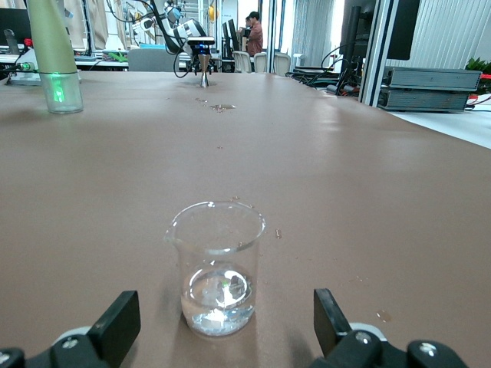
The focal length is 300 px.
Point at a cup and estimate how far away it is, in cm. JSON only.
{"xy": [215, 235], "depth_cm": 24.7}
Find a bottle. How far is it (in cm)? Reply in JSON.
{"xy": [54, 50], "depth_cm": 59.9}
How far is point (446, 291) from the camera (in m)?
0.202
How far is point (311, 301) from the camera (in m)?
0.190
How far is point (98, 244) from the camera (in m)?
0.235
